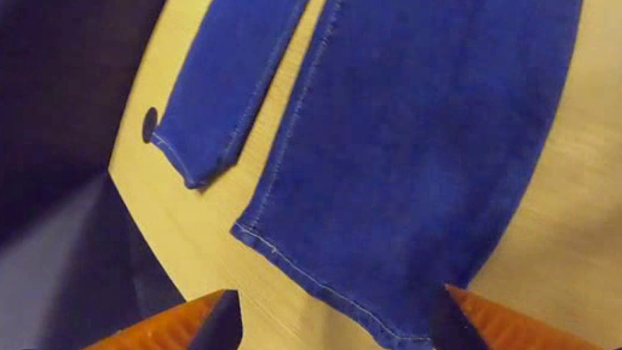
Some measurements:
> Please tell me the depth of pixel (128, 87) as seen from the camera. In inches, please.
21.3 in from the camera.
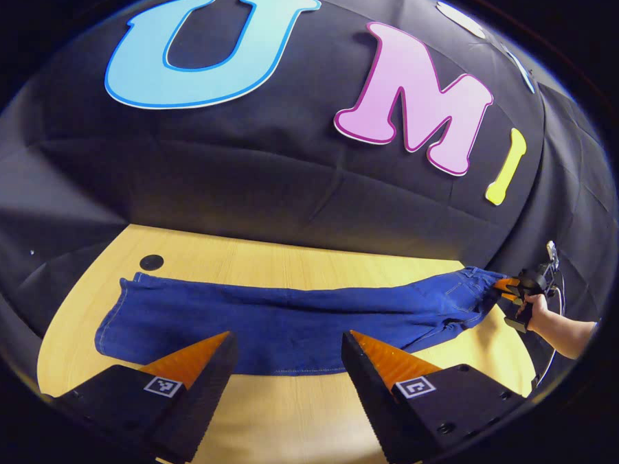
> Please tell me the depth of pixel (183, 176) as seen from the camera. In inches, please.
13.9 in from the camera.
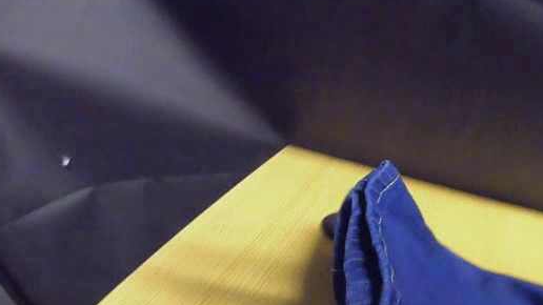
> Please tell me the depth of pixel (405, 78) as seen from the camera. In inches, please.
12.4 in from the camera.
